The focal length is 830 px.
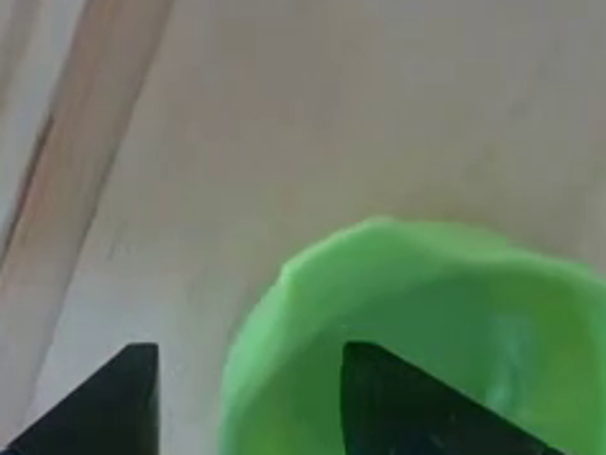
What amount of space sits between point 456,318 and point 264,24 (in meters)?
0.059

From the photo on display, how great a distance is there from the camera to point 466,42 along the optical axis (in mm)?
134

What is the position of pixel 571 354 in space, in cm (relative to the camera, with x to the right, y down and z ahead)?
(4.4, 2.1, 14.6)

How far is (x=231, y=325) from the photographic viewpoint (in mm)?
141

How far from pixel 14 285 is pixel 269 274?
42 mm

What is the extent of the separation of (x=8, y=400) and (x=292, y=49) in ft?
0.248

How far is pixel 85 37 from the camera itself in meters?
0.122

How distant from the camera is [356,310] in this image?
5.48 inches

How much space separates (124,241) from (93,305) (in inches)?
0.49

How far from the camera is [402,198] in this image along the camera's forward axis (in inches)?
5.51

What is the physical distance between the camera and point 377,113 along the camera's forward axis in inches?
5.30

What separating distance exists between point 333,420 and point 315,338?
1.6 centimetres

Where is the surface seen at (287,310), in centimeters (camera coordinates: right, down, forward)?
(-0.3, 1.3, 13.1)

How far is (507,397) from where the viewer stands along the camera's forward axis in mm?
151

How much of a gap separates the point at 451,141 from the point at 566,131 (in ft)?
0.063

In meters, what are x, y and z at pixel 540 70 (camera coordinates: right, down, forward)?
(0.037, -0.025, 0.138)

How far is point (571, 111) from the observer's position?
141 mm

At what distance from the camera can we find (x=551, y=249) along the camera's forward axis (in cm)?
14.8
